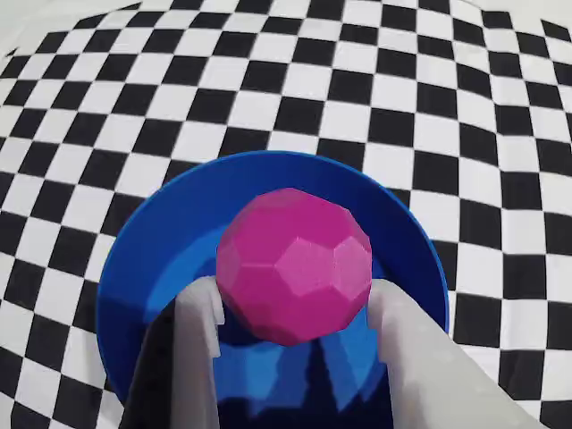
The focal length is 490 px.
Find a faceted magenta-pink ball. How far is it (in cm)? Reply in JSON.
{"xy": [295, 250], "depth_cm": 10.7}
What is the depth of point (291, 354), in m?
0.161
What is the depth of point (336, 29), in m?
0.238
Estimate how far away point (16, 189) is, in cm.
18.8
